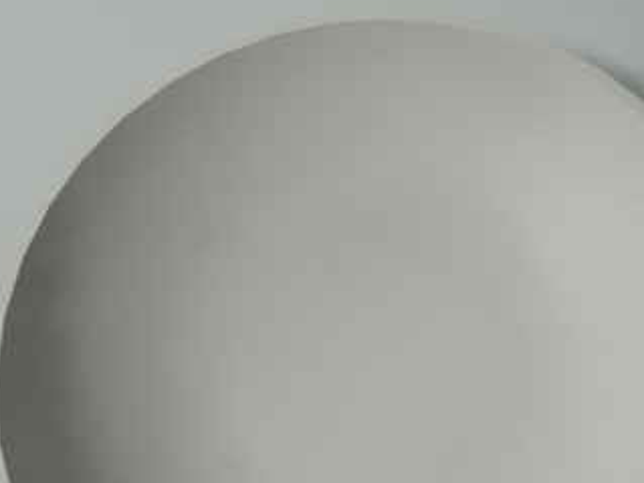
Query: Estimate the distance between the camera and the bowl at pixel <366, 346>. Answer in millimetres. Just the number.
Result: 221
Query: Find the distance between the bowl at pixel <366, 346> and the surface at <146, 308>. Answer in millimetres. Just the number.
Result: 51
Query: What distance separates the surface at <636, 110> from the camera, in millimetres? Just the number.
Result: 207
